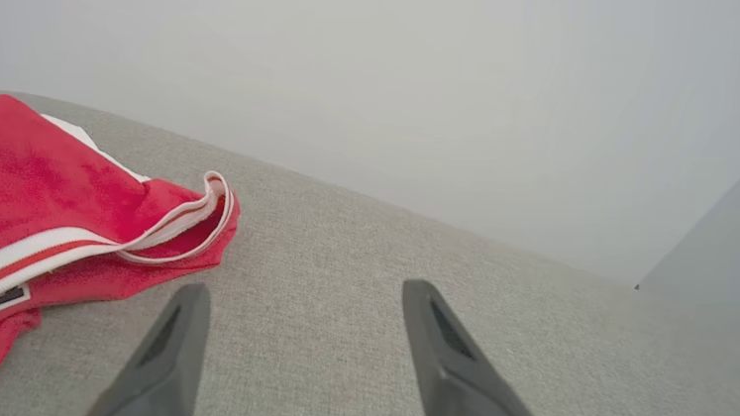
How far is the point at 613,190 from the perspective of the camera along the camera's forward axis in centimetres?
69.1

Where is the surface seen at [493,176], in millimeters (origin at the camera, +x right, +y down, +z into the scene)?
(158, -40, 662)

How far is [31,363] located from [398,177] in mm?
500

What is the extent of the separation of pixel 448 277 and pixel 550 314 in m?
0.083

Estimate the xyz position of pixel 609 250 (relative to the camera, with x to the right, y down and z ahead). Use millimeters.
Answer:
(340, 61, 745)

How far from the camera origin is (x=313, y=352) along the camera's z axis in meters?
0.258

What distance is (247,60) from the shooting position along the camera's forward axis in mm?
549

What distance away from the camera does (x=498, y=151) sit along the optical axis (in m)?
0.642

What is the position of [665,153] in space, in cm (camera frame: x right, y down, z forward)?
(37.4, -7.0, 66.9)

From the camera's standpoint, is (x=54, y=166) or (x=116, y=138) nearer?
(x=54, y=166)

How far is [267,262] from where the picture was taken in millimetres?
304

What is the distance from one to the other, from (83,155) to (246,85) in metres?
0.374

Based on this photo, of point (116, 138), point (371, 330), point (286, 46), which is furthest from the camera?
point (286, 46)

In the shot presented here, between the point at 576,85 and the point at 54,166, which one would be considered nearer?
the point at 54,166

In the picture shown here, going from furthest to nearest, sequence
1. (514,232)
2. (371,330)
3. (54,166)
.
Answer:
(514,232) > (371,330) > (54,166)

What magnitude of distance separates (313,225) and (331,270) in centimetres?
5.2

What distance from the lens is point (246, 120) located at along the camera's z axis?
23.05 inches

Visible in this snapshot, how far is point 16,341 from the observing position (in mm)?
198

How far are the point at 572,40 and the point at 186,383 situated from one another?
1.968ft

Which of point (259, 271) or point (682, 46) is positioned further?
point (682, 46)

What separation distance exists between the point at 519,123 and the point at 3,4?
1.992 ft

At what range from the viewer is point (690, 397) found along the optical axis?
0.370 meters

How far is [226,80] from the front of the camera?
0.558 m
